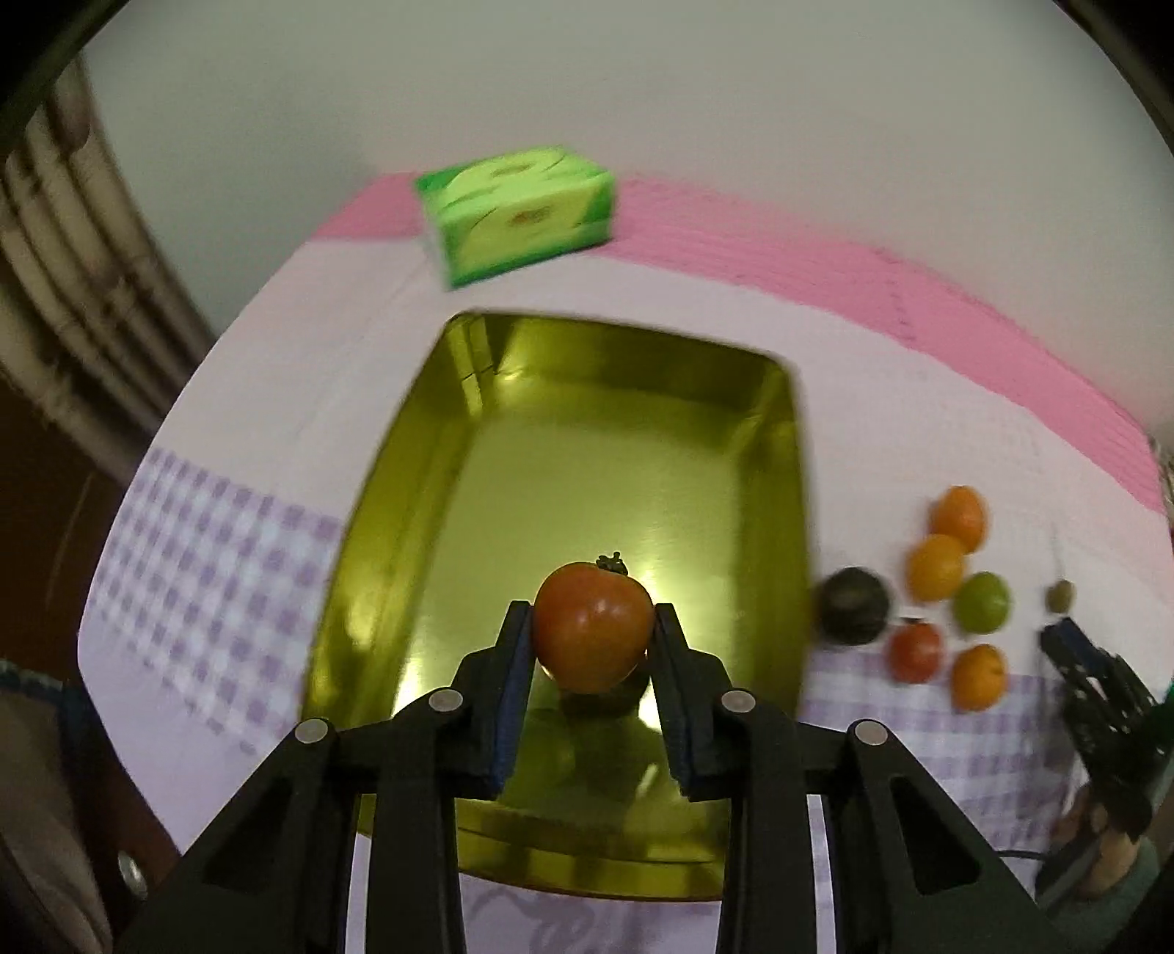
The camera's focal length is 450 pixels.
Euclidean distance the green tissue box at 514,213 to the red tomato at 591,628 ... 0.273 meters.
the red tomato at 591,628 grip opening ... 0.029 meters.
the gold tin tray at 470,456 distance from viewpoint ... 0.225 meters.
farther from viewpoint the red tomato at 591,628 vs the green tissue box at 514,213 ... The green tissue box.
